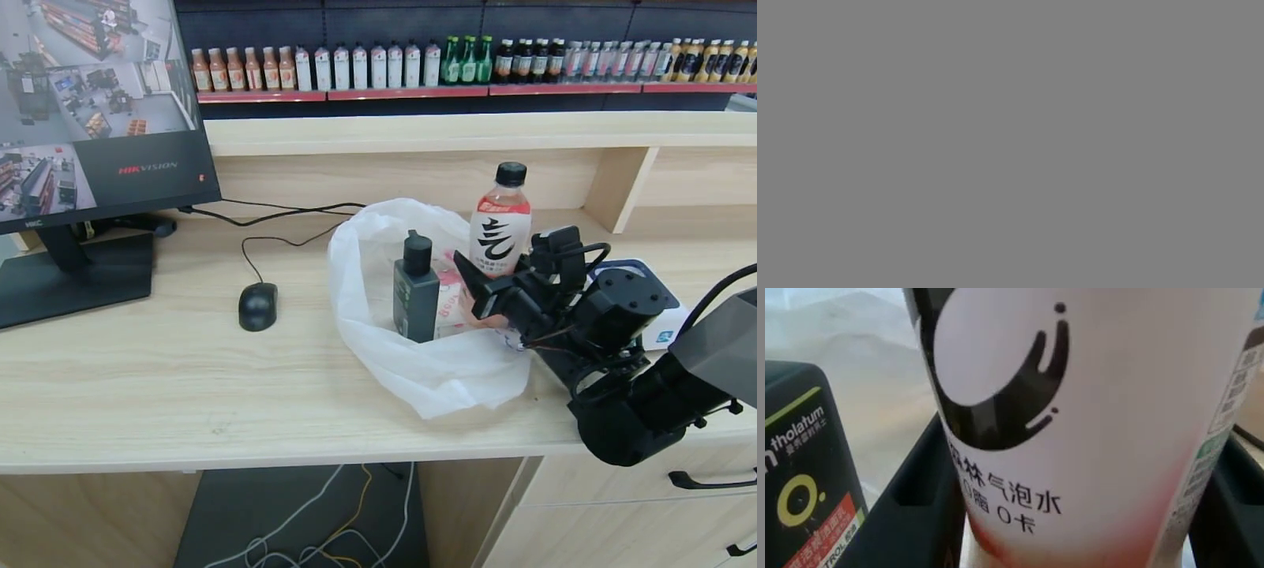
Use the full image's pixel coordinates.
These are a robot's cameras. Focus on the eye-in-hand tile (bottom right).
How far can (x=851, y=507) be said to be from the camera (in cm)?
14.8

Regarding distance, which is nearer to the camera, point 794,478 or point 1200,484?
point 1200,484

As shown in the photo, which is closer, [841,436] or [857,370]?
[841,436]

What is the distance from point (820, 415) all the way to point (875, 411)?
0.097 meters

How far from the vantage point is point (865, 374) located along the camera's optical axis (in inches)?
8.12

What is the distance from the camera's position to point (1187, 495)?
0.075m

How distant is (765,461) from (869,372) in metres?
0.108

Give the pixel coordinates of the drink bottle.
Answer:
(1079, 372)

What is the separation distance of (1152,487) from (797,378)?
10.4cm

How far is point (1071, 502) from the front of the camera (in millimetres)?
68

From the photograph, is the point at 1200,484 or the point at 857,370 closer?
the point at 1200,484

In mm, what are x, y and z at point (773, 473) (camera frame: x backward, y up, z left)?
(-110, -12, 66)

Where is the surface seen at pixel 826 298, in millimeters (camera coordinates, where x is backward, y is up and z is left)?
(-175, 59, 85)

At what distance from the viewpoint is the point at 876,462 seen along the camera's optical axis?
219 millimetres

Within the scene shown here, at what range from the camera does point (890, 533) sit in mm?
77

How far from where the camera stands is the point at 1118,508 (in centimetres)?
6.9

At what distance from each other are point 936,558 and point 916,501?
1.9cm

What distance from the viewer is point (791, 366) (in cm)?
11.7
